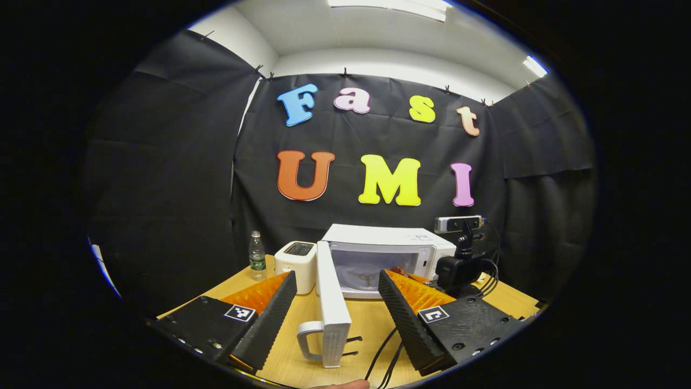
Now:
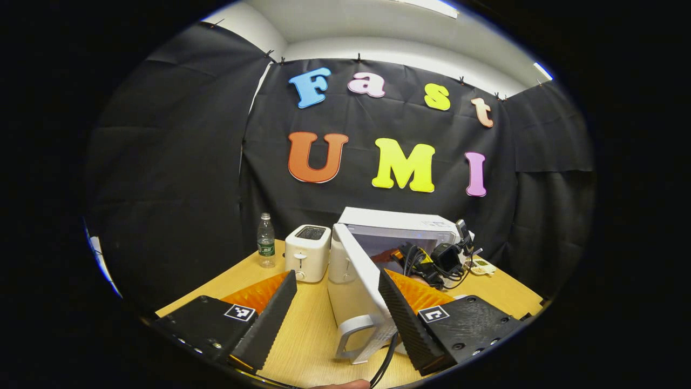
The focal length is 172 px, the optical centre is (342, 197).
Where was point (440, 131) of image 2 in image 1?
[425, 144]
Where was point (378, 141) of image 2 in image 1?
[363, 158]
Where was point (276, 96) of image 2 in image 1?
[265, 114]
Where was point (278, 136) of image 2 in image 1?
[267, 155]
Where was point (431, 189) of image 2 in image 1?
[417, 202]
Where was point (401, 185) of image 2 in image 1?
[388, 200]
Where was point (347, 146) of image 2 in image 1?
[334, 164]
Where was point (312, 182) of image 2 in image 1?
[301, 200]
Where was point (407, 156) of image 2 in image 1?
[392, 172]
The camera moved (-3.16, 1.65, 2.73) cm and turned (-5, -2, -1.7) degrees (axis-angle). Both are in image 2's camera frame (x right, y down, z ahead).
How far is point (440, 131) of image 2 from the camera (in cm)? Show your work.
Match in image 1: (425, 144)
Lens distortion: too large to triangulate
Estimated depth ~ 81.0 cm
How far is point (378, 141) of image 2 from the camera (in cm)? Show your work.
Match in image 1: (363, 158)
Lens distortion: too large to triangulate
Estimated depth ~ 83.2 cm
